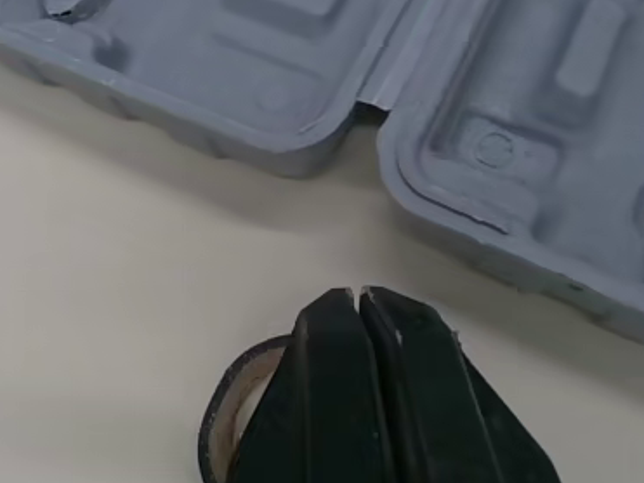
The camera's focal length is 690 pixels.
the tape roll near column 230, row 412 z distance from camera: 12.6 cm
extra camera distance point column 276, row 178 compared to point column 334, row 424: 9.1 cm
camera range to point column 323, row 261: 14.7 cm
